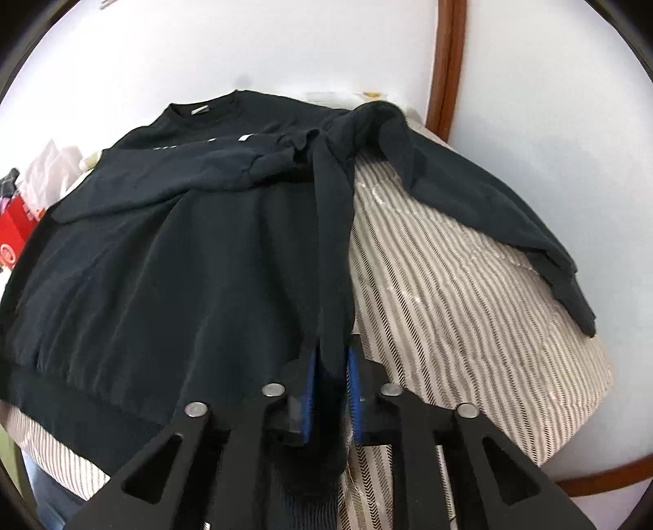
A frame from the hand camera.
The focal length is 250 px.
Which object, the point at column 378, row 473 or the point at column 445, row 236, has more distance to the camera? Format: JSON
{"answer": "point at column 445, row 236"}
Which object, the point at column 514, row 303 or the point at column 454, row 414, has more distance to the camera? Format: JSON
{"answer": "point at column 514, row 303"}
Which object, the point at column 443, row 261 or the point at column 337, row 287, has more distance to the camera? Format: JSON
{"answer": "point at column 443, row 261"}
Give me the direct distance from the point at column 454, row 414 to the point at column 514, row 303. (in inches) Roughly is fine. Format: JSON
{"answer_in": 7}
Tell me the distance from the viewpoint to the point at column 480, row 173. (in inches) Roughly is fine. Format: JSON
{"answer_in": 11}
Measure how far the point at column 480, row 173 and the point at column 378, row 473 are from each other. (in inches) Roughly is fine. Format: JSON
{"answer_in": 13}
